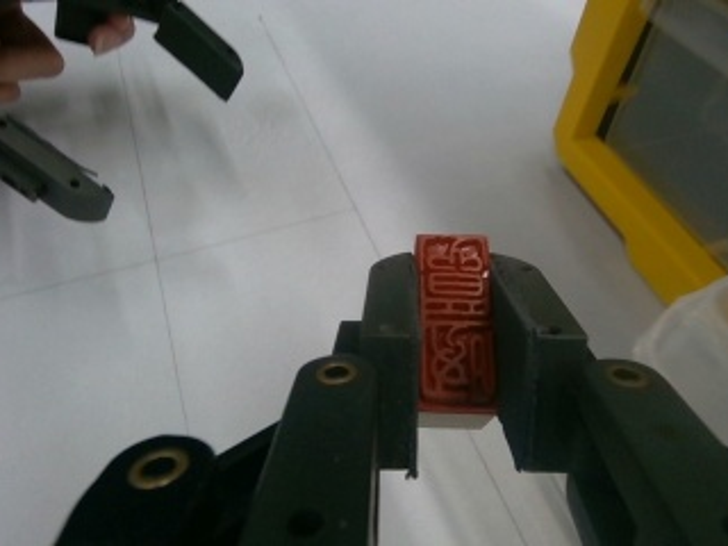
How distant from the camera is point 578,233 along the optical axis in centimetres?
23.5

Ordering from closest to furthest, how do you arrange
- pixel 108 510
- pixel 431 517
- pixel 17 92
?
pixel 108 510
pixel 431 517
pixel 17 92

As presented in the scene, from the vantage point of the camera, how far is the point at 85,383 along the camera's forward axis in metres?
0.190

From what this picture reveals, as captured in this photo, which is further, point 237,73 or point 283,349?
point 237,73

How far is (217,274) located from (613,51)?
0.640 ft

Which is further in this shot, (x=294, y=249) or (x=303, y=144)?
(x=303, y=144)

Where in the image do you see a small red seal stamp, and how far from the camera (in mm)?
(453, 326), 93 mm

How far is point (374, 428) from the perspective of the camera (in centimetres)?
6.1

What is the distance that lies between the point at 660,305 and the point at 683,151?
0.068 m

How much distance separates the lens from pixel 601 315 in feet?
0.680

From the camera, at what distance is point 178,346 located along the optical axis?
199mm

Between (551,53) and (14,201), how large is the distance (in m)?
0.330

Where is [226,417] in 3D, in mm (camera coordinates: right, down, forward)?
(-49, 52, 182)

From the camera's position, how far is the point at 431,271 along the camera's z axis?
10.1 cm

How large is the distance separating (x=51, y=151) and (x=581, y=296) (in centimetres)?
21.0

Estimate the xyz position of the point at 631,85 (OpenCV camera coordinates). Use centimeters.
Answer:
(12.1, -8.5, 21.4)

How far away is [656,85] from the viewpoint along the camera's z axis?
201mm

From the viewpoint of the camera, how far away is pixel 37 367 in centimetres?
19.4
